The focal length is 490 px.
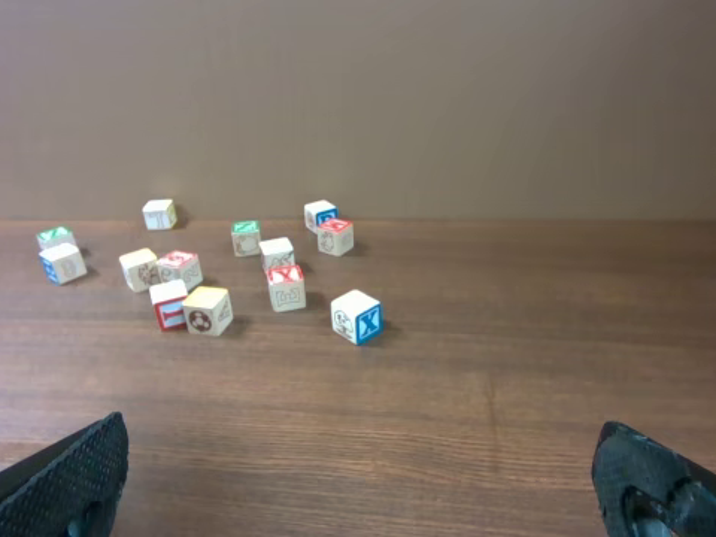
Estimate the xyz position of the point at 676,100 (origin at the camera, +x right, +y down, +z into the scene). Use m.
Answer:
(0.354, -0.186, 0.530)

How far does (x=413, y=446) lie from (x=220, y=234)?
394mm

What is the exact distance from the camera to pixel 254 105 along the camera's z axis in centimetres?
57.6

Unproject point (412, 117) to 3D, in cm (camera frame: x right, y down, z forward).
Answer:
(6.4, -17.8, 56.7)

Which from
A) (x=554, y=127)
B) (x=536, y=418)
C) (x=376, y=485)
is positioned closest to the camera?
(x=376, y=485)

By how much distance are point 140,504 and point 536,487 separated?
0.753 ft

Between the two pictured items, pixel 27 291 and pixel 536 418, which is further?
pixel 27 291

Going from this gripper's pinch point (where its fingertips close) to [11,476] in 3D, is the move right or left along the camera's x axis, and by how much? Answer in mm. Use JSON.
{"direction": "left", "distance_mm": 50}

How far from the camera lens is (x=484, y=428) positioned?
12.55 inches

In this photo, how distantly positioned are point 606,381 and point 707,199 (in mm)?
373

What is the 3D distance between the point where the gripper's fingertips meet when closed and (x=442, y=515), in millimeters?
205

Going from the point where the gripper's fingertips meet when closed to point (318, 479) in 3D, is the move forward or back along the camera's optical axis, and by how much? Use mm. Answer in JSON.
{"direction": "forward", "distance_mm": 195}

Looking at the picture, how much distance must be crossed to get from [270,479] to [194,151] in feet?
1.471

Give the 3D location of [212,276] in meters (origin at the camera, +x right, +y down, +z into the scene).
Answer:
(-0.154, 0.009, 0.513)

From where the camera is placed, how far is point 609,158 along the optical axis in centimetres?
56.8

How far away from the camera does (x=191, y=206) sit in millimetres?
649

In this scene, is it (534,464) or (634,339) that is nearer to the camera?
(534,464)

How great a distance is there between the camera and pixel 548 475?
286mm

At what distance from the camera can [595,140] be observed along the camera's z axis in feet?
1.837

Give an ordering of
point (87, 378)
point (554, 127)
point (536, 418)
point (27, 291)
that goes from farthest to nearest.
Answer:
1. point (554, 127)
2. point (27, 291)
3. point (87, 378)
4. point (536, 418)

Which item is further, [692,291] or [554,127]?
[554,127]

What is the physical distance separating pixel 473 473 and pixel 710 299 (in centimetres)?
31.2

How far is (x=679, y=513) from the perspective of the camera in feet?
0.231

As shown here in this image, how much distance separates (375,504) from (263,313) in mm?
221

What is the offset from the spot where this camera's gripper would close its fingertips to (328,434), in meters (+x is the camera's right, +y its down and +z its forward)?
(-0.019, 0.075, 0.225)

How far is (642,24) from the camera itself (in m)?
0.497

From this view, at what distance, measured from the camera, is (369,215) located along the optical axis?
0.633 m
